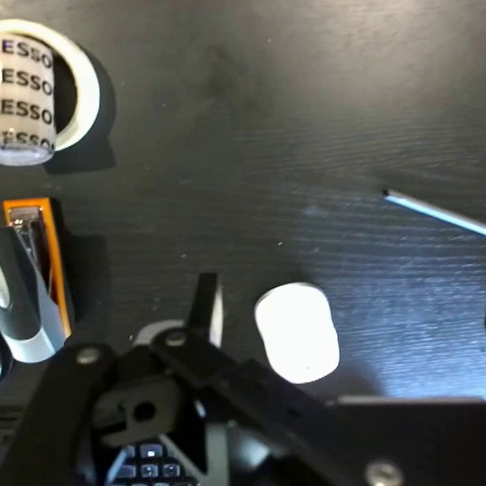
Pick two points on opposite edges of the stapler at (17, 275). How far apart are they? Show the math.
Real size ≈ 12.6 cm
Edges: (4, 201), (34, 362)
Size in pixels = √((34 - 4)² + (362 - 201)²) = 164 px
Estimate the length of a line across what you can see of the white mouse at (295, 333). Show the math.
Real size ≈ 6.1 cm
Edges: (264, 344), (332, 321)
Size in pixels = √((332 - 264)² + (344 - 321)²) = 72 px
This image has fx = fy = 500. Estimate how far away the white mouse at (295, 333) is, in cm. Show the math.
Depth = focal length × real size / size in pixels = 500 × 6.1 / 72 = 42.4 cm
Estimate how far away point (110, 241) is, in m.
0.410
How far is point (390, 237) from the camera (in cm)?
42.3
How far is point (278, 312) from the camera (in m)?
0.413
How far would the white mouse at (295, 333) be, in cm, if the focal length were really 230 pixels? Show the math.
Depth = focal length × real size / size in pixels = 230 × 6.1 / 72 = 19.5 cm
